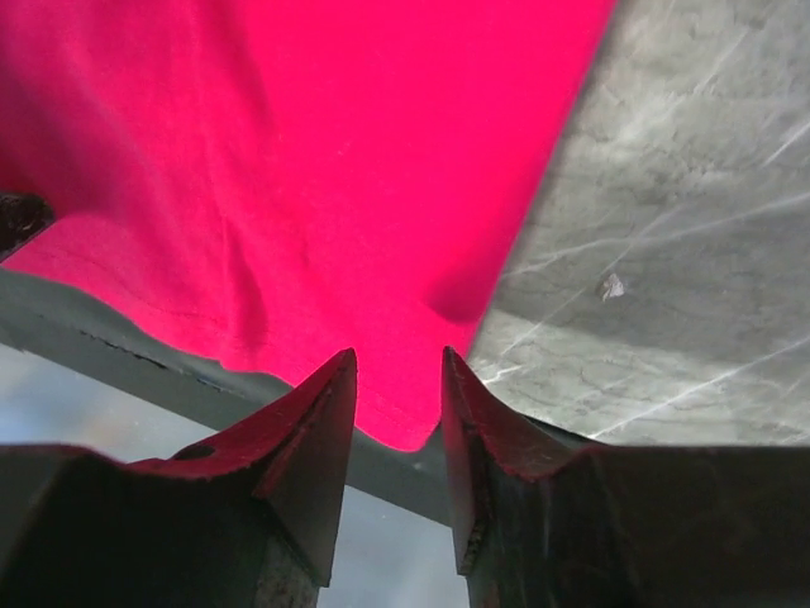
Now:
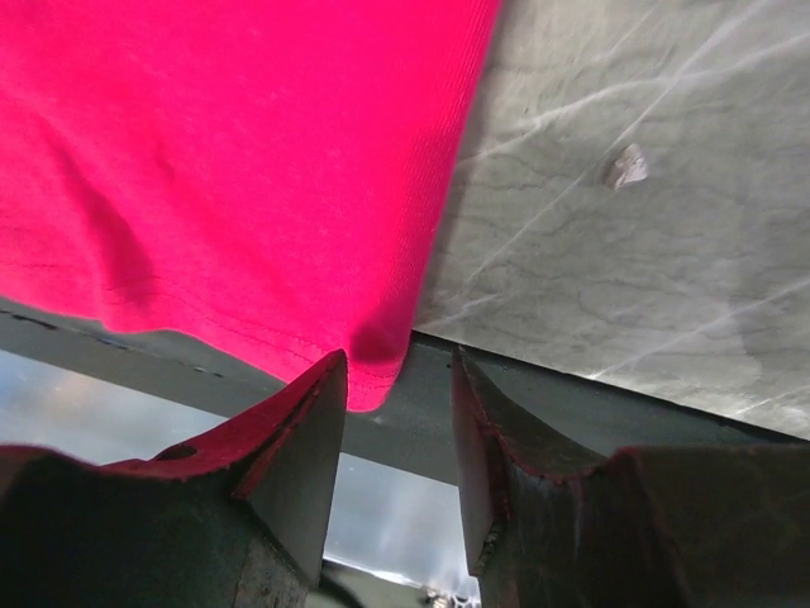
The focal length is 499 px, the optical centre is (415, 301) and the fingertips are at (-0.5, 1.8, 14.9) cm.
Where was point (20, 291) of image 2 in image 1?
[161, 331]
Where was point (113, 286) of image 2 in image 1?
[238, 335]
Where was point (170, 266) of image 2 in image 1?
[281, 324]
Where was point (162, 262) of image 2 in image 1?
[276, 321]
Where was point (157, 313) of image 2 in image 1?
[261, 359]
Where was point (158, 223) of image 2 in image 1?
[286, 295]
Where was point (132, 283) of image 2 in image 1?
[251, 334]
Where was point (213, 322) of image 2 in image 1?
[301, 368]
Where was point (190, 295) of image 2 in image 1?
[289, 347]
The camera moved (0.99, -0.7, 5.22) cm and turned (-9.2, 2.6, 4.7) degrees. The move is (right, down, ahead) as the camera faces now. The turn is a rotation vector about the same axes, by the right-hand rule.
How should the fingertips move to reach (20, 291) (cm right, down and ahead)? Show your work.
Match in image 1: (161, 331)
Lens distortion: small
Without the rotation = (161, 331) rotated by (9.2, -2.6, -4.7) degrees = (132, 273)
Disparity in x = 132 − 20 = 112 px
Pixels from centre = 132 − 415 = -283 px
Depth = (focal length × move right − pixels from centre × move ahead) / disparity = (499 × 0.99 − (-283) × 5.22) / 112 = (494.01 − (-1477.26)) / 112 = 1971.27 / 112 = 17.6 cm
Right of the camera ≈ -14.1 cm
Down from the camera ≈ -0.3 cm
Offset = (right, down, depth) − fingertips = (-14.1, -0.3, 17.6) − (-0.5, 1.8, 14.9) = (-13.6, -2.1, 2.7) cm
Is that point where the fingertips would close? no
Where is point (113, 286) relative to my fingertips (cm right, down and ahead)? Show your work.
Match in image 1: (238, 335)
Lens distortion: small
Without the rotation = (238, 335) rotated by (9.2, -2.6, -4.7) degrees = (212, 270)
Disparity in x = 212 − 113 = 99 px
Pixels from centre = 212 − 415 = -203 px
Depth = (focal length × move right − pixels from centre × move ahead) / disparity = (499 × 0.99 − (-203) × 5.22) / 99 = (494.01 − (-1059.66)) / 99 = 1553.67 / 99 = 15.7 cm
Right of the camera = (x − centre x) × depth / focal length = (113 − 415) × 15.7 / 499 = -9.5 cm
Down from the camera = (y − centre y) × depth / focal length = (286 − 301) × 15.7 / 499 = -0.5 cm
Offset = (right, down, depth) − fingertips = (-9.5, -0.5, 15.7) − (-0.5, 1.8, 14.9) = (-9.0, -2.3, 0.8) cm
Is that point where the fingertips would close? no
